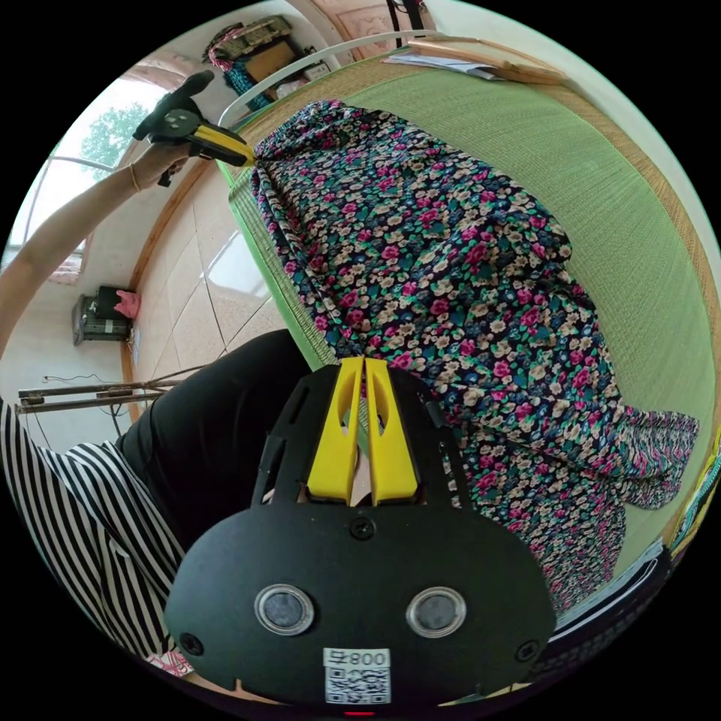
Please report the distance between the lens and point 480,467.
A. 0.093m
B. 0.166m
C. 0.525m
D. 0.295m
B.
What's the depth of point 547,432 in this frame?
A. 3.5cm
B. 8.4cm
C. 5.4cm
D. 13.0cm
D.
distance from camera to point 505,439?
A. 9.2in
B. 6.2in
B.
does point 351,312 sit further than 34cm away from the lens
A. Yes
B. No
B.
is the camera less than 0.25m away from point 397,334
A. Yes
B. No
A.
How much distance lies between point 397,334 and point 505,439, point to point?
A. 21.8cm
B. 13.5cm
B.
